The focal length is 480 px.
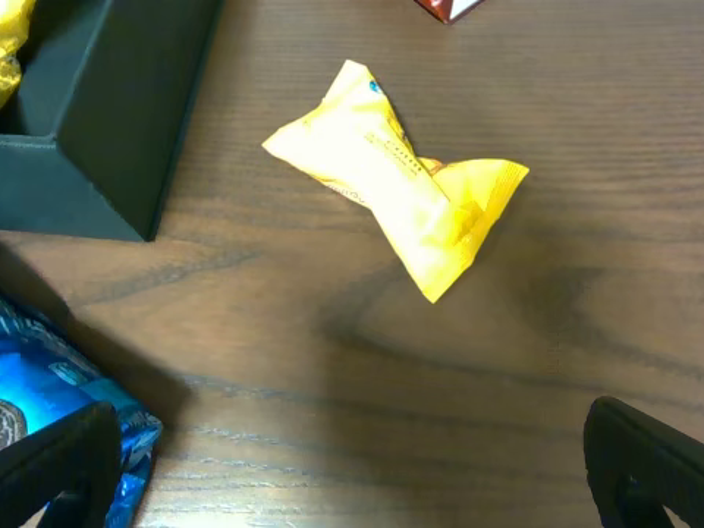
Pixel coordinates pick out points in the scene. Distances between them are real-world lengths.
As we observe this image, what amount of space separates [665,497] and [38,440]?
97 millimetres

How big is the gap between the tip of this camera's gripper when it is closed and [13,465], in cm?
5.5

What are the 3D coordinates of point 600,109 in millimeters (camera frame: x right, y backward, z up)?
(132, -252, 82)

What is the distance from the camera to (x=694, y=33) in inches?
10.72

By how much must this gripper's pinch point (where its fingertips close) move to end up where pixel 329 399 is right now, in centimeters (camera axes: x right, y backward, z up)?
(-0.8, -10.2, -2.2)

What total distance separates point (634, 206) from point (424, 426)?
14.7 cm

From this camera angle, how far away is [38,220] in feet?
0.69

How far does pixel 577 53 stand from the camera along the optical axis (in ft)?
0.88

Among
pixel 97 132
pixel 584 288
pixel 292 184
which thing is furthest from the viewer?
pixel 292 184

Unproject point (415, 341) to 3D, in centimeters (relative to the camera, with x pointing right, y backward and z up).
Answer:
(2.7, -20.5, -3.3)

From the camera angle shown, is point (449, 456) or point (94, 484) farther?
point (449, 456)

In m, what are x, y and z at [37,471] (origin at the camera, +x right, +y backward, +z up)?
(-0.050, -0.075, -0.033)

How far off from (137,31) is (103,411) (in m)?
0.17

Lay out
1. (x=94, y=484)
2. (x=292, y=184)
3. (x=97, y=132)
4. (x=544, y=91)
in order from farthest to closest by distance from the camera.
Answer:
(x=544, y=91)
(x=292, y=184)
(x=97, y=132)
(x=94, y=484)

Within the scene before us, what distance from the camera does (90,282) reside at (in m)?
0.22

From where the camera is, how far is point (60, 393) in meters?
0.16

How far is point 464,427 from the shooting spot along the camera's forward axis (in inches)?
7.55

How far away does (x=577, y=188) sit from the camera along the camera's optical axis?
23.4cm

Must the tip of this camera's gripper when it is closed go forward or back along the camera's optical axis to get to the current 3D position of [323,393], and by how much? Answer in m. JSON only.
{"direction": "forward", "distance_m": 0.102}

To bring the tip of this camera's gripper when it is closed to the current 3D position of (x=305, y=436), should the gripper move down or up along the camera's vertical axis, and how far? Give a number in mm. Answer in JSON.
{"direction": "down", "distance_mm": 35}

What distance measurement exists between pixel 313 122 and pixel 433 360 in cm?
12.1

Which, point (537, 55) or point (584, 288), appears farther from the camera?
point (537, 55)

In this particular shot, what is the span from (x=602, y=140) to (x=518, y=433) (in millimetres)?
155

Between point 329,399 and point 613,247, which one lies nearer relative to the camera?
point 329,399

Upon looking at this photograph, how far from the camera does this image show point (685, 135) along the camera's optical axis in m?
0.24

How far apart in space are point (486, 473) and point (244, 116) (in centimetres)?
20.5

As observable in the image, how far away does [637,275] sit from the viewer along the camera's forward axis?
0.710 ft
